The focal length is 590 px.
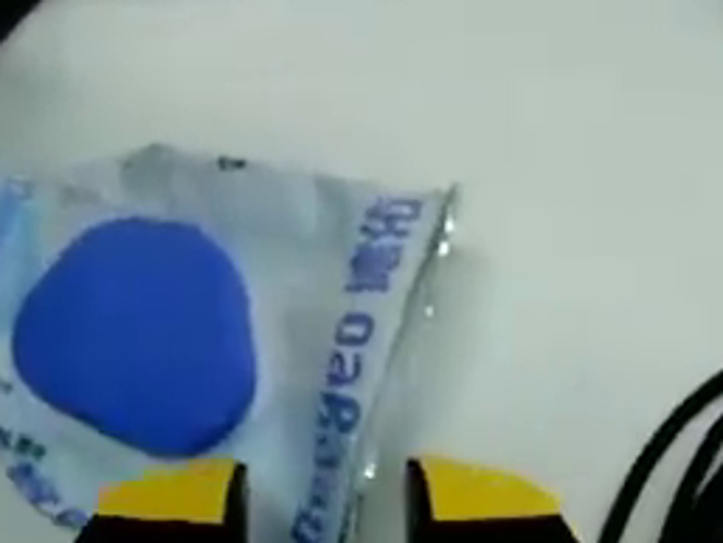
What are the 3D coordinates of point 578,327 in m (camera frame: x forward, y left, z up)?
(0.133, -0.051, -0.014)

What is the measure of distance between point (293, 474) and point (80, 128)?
0.207 meters

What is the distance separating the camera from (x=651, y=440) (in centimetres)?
11.4

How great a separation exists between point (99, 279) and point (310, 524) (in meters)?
0.108

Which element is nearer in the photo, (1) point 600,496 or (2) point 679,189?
(1) point 600,496

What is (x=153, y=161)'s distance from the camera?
19.7 cm

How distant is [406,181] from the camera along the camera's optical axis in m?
0.170

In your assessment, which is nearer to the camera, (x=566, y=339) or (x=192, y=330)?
(x=566, y=339)

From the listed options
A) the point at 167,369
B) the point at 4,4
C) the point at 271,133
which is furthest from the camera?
the point at 4,4

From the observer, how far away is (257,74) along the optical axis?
21.9cm

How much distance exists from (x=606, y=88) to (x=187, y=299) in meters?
0.135

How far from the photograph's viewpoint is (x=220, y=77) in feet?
0.750

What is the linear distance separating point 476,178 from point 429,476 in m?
0.089

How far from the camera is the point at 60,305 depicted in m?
0.187

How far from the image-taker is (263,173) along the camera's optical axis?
0.571 feet

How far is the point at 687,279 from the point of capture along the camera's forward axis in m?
0.127

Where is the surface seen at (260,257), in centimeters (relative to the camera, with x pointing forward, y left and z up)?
(16.7, 2.8, 0.4)
